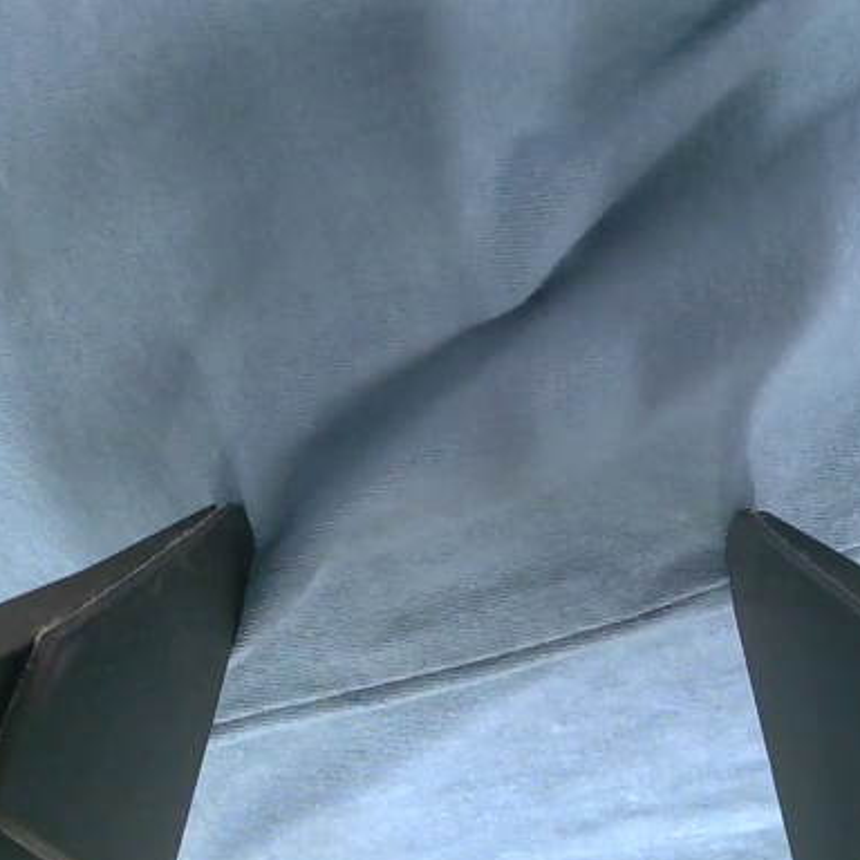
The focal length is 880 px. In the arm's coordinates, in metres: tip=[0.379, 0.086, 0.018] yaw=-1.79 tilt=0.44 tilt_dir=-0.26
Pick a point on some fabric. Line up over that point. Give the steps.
Fabric: at (491, 238)
Spot straight below the gripper: (482, 519)
Offset right in the image ≈ 0.001 m
Offset up in the image ≈ 0.049 m
Image right, in the arm's axes = (cos(yaw), sin(yaw)) = (cos(-1.79), sin(-1.79)) = (-0.217, -0.976)
Image up, in the arm's axes = (-sin(yaw), cos(yaw)) = (0.976, -0.217)
Move = offset right * image right + offset up * image up = 0.001 * (-0.217, -0.976) + 0.049 * (0.976, -0.217) = (0.048, -0.012) m
Goal = tip + move = (0.379, 0.086) + (0.048, -0.012) = (0.427, 0.074) m
Length of the move = sqrt(0.048^2 + (-0.012)^2) = 0.049 m
Lined up to begin with (within 0.02 m)? 0.049 >= 0.02, so no
